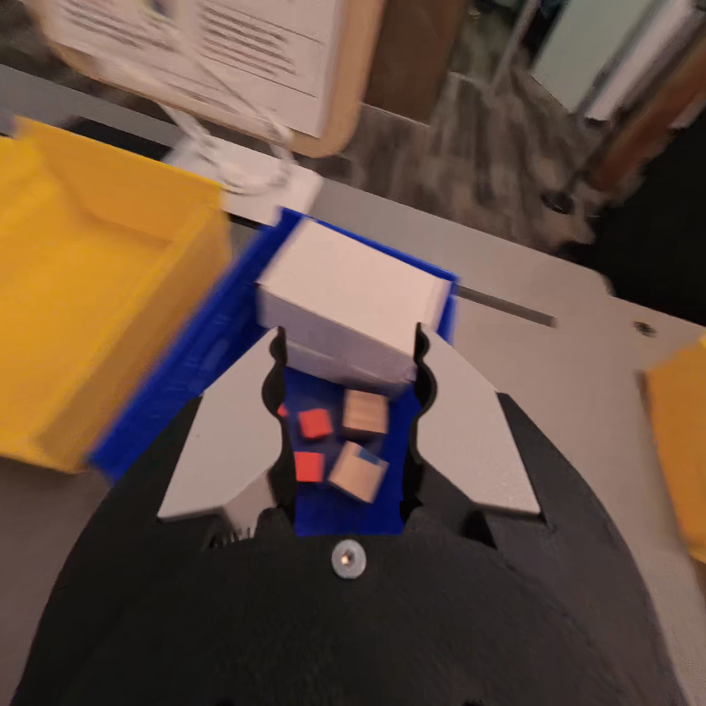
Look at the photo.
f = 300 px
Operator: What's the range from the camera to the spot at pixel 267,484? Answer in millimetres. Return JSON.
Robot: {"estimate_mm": 68}
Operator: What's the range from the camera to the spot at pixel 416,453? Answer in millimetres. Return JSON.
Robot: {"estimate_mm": 73}
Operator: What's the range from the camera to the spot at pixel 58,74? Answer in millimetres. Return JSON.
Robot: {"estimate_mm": 1723}
